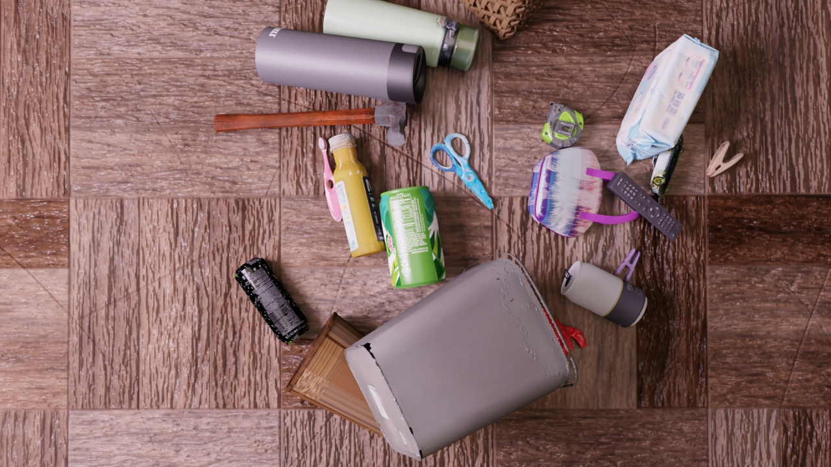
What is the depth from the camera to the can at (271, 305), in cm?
90.7
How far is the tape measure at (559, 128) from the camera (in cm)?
91.8
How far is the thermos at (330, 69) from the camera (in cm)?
87.8
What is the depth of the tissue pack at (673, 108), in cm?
88.0
